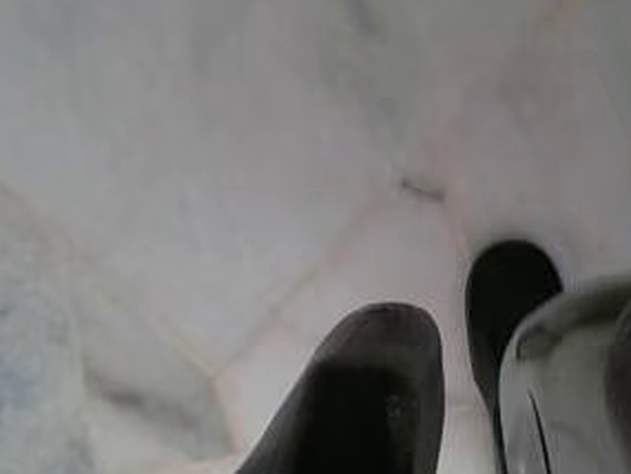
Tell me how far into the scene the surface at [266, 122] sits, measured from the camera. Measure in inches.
26.0 inches.
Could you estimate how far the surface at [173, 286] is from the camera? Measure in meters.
0.674 meters.
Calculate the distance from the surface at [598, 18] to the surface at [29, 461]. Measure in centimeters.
52.2 centimeters.
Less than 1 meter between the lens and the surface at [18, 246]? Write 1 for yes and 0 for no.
1
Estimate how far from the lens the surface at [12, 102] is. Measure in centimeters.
69.4 centimeters.
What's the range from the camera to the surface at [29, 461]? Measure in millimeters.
696 millimeters.
